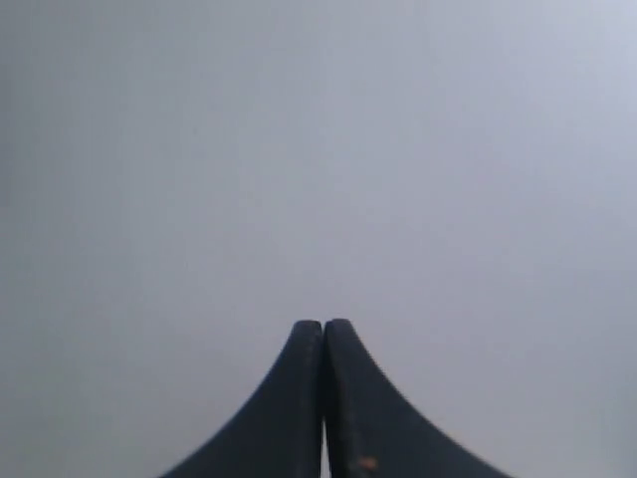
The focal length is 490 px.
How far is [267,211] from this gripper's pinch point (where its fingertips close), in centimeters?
58.6

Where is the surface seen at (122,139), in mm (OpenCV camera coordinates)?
(-277, -114, 704)

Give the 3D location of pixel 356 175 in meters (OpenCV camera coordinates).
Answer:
(0.057, -0.063, 0.700)

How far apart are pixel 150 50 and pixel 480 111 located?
0.48m

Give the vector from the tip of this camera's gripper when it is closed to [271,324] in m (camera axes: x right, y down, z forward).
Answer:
(-0.066, 0.114, 0.574)

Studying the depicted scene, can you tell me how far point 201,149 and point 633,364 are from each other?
676 millimetres

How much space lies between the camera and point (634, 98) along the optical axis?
69.8 centimetres

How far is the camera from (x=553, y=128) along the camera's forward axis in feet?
2.29

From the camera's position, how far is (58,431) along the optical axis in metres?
0.69

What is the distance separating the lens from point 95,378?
0.69 meters

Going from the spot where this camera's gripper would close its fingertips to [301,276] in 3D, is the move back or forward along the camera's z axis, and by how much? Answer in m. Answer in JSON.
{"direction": "forward", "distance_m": 0.577}

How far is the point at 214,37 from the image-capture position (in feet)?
2.31

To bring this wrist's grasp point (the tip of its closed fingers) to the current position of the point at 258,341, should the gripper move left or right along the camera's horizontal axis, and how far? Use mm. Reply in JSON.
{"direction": "left", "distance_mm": 84}

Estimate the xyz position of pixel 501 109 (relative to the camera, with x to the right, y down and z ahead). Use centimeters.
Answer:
(26.1, -15.7, 69.9)

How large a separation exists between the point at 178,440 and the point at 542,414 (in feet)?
1.66

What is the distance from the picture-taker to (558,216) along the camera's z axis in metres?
0.70

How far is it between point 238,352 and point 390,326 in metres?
0.22

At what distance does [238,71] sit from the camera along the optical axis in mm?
704

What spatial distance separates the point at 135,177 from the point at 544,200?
1.906ft

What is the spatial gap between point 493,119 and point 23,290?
0.71 meters

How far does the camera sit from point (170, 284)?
698 mm

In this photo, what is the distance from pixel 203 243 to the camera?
69.9 centimetres
